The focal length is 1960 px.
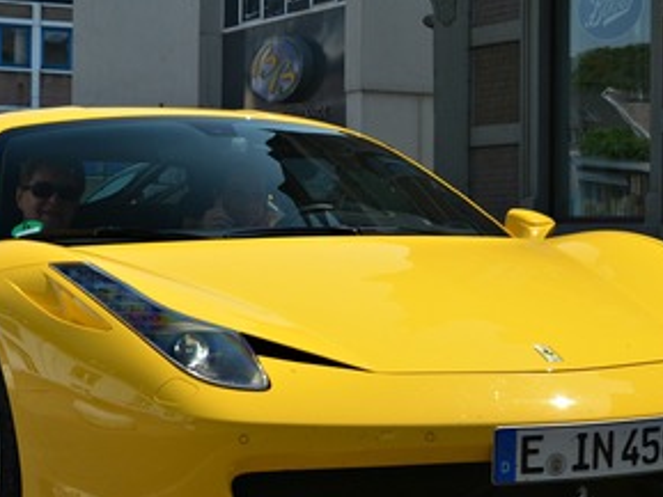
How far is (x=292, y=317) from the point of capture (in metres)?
4.51

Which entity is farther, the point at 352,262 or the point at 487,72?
the point at 487,72

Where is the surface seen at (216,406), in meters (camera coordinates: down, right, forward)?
(0.34, -0.24, 4.17)

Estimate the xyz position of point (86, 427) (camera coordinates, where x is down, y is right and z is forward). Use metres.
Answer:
(0.40, -0.54, 4.35)

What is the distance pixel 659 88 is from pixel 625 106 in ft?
3.53

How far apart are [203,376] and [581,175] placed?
17290 mm

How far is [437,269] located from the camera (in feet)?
16.5

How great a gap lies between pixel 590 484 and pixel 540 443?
19 centimetres

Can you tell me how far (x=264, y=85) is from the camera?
35308mm

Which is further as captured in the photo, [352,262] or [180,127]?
[180,127]

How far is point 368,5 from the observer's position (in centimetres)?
3277

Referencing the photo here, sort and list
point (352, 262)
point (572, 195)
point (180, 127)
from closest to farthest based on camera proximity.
point (352, 262)
point (180, 127)
point (572, 195)

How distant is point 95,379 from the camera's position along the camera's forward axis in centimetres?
435

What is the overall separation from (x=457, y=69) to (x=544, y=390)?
60.2 feet

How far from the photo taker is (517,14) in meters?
21.7

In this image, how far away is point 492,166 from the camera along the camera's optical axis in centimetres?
2237

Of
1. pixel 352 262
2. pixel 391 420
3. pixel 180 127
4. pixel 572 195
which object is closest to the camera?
pixel 391 420

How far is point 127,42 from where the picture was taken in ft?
135

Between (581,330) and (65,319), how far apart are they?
122 centimetres

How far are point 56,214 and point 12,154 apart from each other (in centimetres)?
33

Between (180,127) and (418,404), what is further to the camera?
(180,127)

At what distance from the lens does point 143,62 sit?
4016 cm

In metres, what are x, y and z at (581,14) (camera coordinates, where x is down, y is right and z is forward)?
(-2.53, 2.70, 21.04)
